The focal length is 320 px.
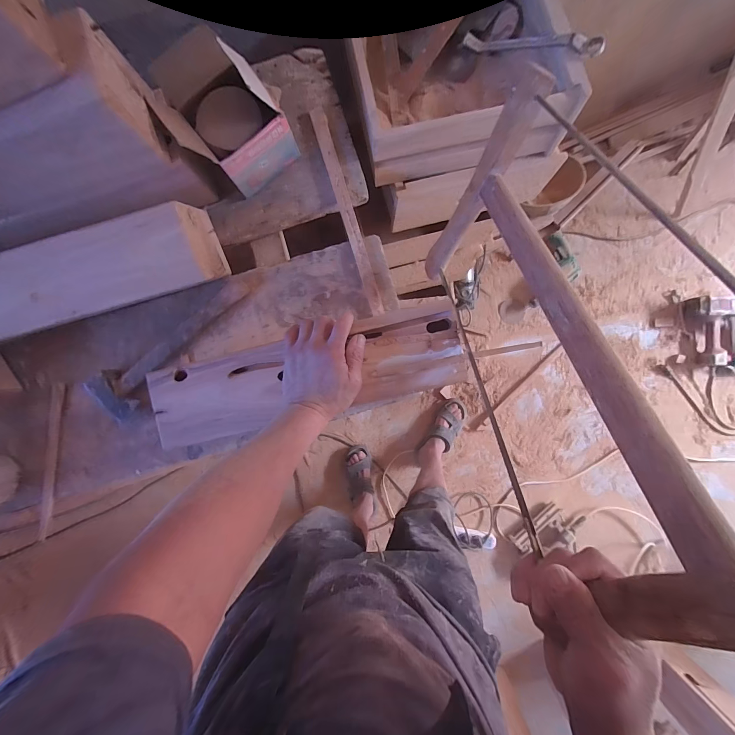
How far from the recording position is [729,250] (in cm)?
118.6

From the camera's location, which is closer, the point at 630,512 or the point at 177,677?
the point at 177,677

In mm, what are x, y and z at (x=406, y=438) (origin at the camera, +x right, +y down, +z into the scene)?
(156, 280, 1268)

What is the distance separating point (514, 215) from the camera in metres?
0.341

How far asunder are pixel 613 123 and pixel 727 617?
1.575 meters

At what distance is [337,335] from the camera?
0.421 meters

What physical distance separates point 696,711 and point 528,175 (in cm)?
143.2

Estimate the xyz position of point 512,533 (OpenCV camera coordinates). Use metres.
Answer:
(0.546, 0.626, 1.212)

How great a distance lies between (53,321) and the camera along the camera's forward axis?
526mm

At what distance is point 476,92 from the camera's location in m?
0.630

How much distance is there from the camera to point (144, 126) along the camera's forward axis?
1.391ft

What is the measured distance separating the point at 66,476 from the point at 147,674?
26.28 inches

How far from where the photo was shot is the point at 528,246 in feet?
1.046

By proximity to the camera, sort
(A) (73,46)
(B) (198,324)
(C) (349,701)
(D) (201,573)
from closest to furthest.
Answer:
(D) (201,573) → (C) (349,701) → (A) (73,46) → (B) (198,324)

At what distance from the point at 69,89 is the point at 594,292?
149.0cm

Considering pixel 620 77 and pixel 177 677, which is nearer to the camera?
pixel 177 677

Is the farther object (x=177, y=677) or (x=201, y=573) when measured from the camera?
(x=201, y=573)

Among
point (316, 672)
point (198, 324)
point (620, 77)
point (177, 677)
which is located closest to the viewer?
point (177, 677)

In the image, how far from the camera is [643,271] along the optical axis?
1.226 meters

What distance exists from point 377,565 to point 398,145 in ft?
2.294

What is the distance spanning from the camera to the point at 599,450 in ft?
4.023

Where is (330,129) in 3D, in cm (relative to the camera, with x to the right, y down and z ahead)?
(-6.8, -43.3, 58.4)

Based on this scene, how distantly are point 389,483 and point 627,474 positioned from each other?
36.07 inches
